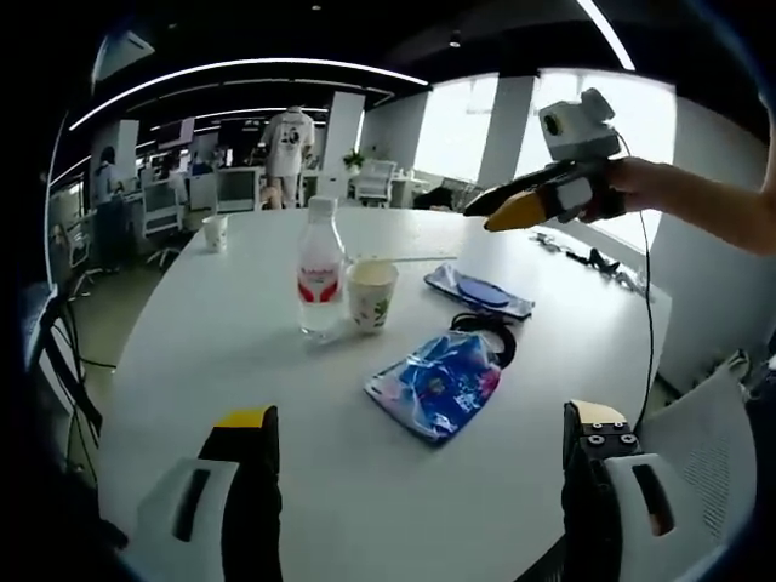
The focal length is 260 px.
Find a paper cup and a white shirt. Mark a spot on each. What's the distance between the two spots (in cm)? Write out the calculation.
Paper cup: at (370, 287), depth ~ 29.8 cm
White shirt: at (289, 132), depth ~ 187.4 cm
Offset across the image ~ 195.3 cm
Depth offset = 187.4 - 29.8 = 157.6 cm
Straight-line distance = sqrt(offset across the image**2 + depth offset**2) = sqrt(195.3**2 + 157.6**2) = 251.0 cm
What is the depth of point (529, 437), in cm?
22.9
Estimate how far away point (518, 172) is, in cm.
251.6
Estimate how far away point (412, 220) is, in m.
0.99
